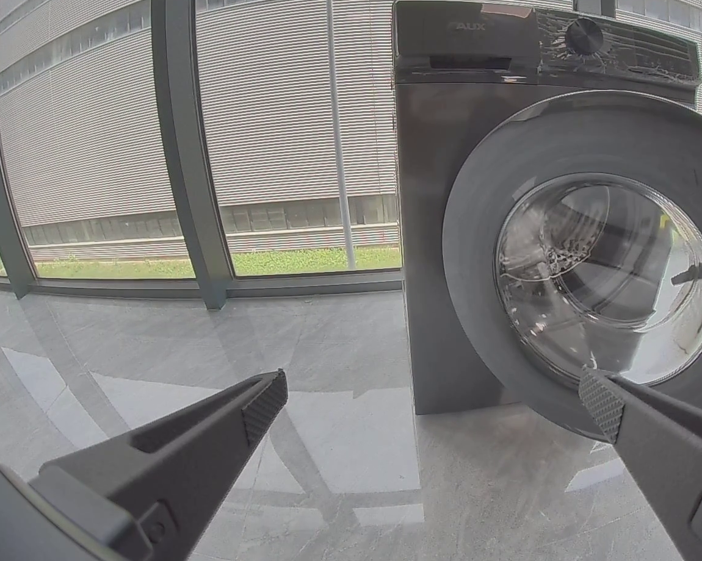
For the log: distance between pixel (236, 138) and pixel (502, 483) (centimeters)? 128.5 centimeters
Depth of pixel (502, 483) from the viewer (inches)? 21.7 inches
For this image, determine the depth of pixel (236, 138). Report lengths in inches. 42.7 inches
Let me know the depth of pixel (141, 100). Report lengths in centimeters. 104.6 centimeters
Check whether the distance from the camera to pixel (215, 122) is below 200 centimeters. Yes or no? yes
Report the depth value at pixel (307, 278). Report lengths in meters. 1.313 meters
